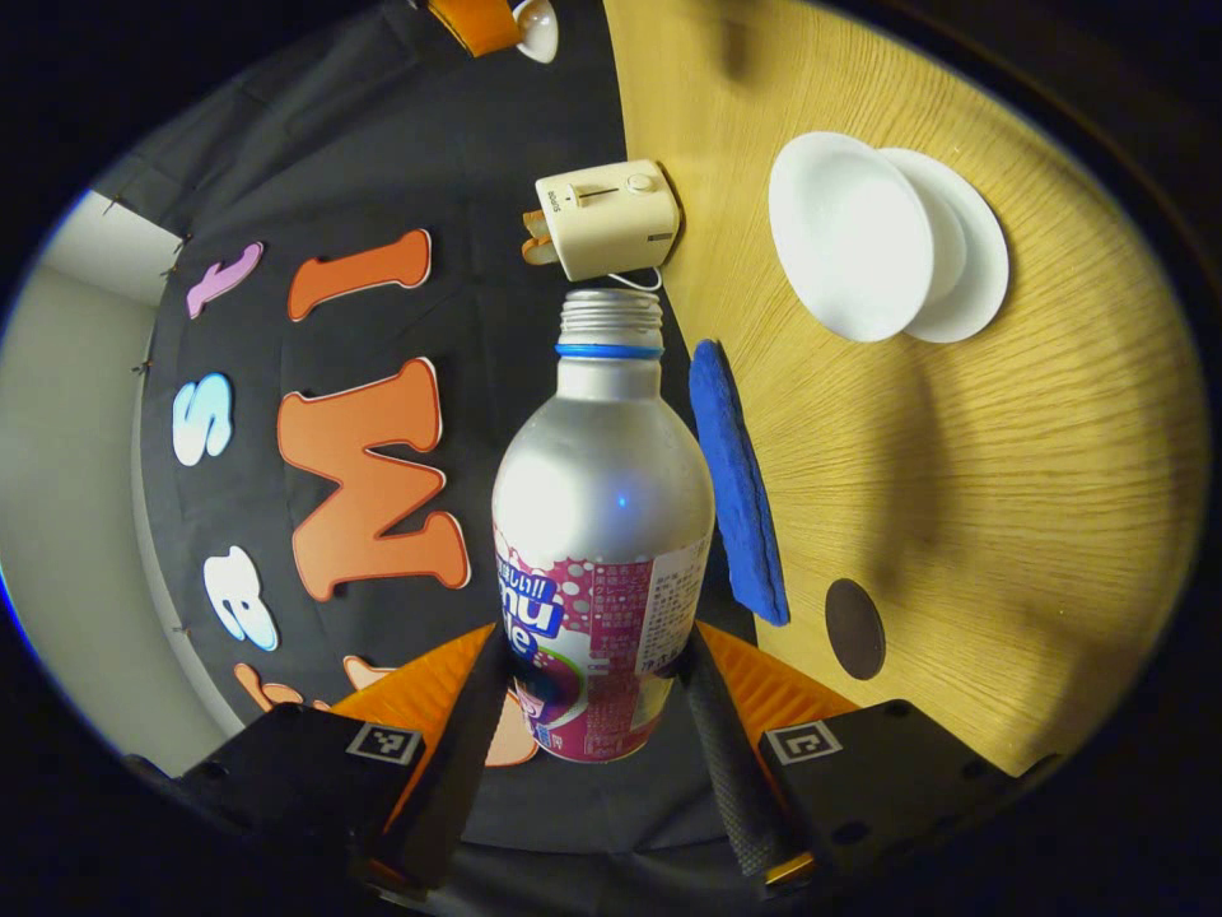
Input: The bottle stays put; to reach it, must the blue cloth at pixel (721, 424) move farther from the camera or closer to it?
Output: closer
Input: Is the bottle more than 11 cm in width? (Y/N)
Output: N
